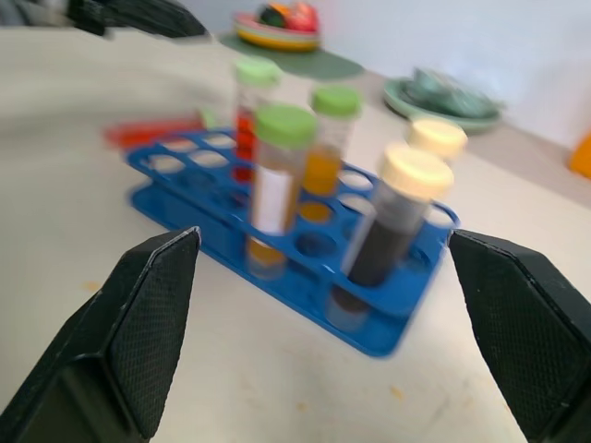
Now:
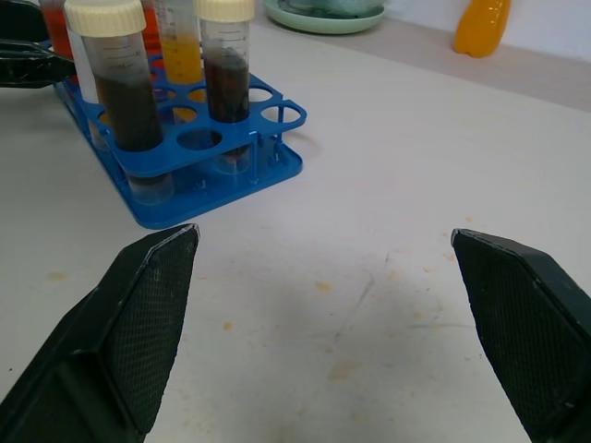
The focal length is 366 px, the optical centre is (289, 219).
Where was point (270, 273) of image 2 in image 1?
[347, 364]
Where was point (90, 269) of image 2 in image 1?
[192, 313]
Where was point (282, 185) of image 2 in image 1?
hidden
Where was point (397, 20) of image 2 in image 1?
[513, 127]
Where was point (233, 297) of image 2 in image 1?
[309, 378]
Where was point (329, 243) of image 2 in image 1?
[409, 348]
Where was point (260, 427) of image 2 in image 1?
out of view
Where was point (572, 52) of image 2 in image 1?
out of view
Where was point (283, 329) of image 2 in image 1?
[351, 427]
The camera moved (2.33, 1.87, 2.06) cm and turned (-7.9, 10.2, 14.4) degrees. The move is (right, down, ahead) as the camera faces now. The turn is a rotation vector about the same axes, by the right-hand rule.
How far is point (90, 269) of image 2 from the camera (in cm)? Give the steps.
Match in image 1: (192, 313)
Lens distortion: small
Corrected for the turn = (192, 313) rotated by (7.9, -10.2, -14.4) degrees = (145, 295)
Disparity in x = 145 - 90 = 55 px
Pixels from centre = 145 - 289 = -144 px
Depth = (focal length × move right - pixels from centre × move ahead) / disparity = (366 × 2.33 - (-144) × 2.06) / 55 = (852.78 - (-296.64)) / 55 = 1149.42 / 55 = 20.9 cm
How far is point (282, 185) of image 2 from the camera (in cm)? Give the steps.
Match in image 1: hidden, so can't triangulate
Depth ≈ 27.1 cm
